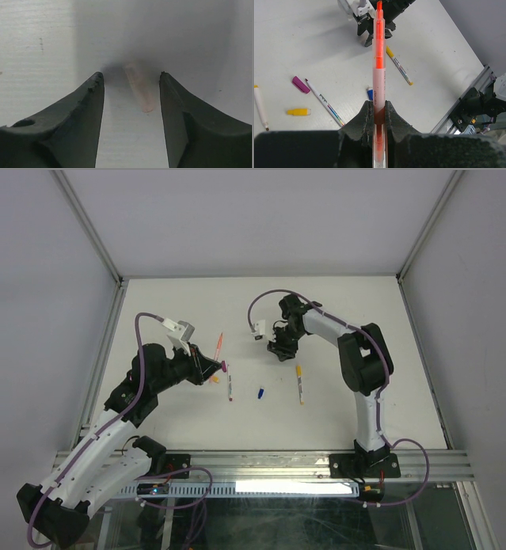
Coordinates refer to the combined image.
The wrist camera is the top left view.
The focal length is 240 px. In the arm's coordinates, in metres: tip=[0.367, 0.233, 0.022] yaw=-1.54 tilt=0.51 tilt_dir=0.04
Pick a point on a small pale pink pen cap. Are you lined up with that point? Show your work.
Small pale pink pen cap: at (138, 86)
Going straight down, the gripper lands at: (132, 76)
Offset right in the image ≈ 0.004 m
Offset up in the image ≈ -0.007 m
Image right, in the arm's axes = (cos(yaw), sin(yaw)) = (cos(-1.54), sin(-1.54)) = (0.031, -1.000)
Image up, in the arm's axes = (-sin(yaw), cos(yaw)) = (1.000, 0.031)
Move = offset right * image right + offset up * image up = 0.004 * (0.031, -1.000) + (-0.007) * (1.000, 0.031) = (-0.007, -0.004) m
Target = tip + move = (0.367, 0.233) + (-0.007, -0.004) = (0.360, 0.229) m
Distance to move = sqrt((-0.007)^2 + (-0.004)^2) = 0.008 m
Lined up (within 0.02 m)? 0.008 < 0.02, so yes
